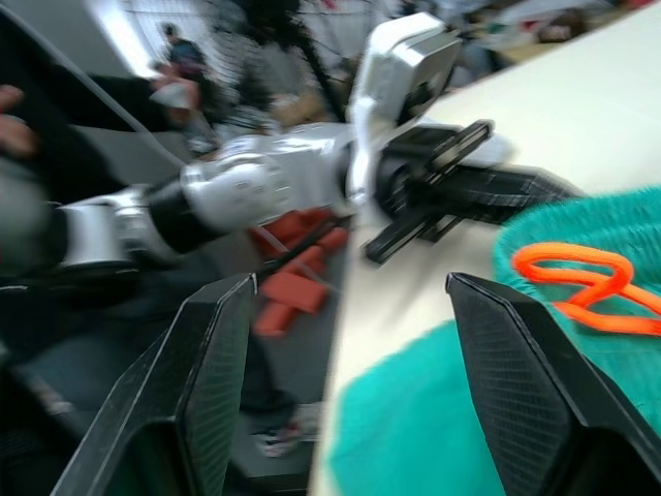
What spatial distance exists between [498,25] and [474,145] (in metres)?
0.973

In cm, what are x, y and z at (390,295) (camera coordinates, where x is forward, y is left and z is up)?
(28.8, -4.3, -3.5)

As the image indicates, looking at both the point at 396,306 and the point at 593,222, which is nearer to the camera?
the point at 593,222

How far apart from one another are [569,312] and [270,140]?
0.731 feet

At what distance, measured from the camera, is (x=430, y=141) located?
23.5 cm

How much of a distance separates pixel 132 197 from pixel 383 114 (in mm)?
187

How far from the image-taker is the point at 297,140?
0.922 feet

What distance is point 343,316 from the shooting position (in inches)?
11.56

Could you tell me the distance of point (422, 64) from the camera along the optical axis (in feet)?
0.627

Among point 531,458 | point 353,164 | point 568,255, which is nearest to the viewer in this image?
point 531,458

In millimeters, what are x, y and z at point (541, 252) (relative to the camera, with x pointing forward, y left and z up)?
(147, -77, -2)

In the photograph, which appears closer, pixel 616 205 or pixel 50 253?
pixel 616 205

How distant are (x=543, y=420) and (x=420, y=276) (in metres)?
0.226

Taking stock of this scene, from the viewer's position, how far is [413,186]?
22.7 centimetres

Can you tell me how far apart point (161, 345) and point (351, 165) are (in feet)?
0.669

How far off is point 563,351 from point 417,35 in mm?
174

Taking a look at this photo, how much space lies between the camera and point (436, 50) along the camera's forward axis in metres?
0.193

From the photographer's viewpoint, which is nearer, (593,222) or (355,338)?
(593,222)

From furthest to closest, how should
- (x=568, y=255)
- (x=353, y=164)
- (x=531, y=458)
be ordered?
1. (x=353, y=164)
2. (x=568, y=255)
3. (x=531, y=458)

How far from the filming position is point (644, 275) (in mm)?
170

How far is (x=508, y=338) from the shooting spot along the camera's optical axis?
7.1 cm

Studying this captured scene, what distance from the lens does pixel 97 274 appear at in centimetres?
27.0

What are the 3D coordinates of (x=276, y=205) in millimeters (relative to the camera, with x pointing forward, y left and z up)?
(282, 37, 28)
